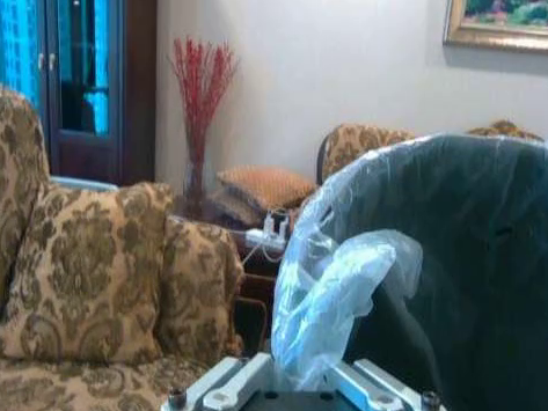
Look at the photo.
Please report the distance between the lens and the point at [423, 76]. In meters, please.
2.257 m
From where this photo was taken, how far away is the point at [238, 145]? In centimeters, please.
244.6 cm
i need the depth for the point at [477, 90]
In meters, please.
2.226 m
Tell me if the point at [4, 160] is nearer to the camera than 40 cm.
No
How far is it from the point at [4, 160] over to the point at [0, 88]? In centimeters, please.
17.7 cm
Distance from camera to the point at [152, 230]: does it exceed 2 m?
No
